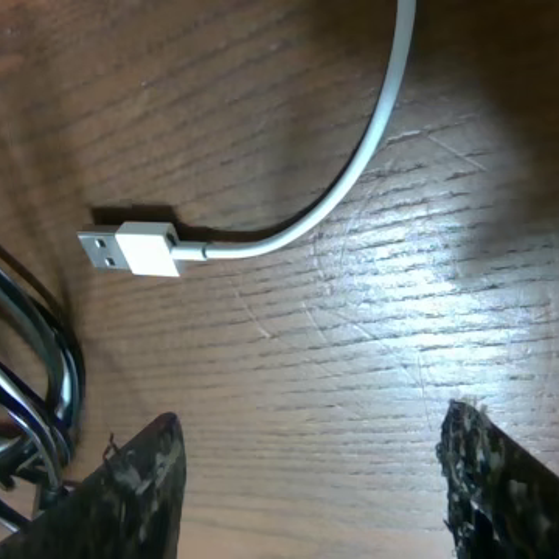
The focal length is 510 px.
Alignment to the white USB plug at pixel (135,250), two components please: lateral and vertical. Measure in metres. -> 0.042 m left; 0.025 m up.
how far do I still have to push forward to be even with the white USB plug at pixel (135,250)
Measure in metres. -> 0.046 m.
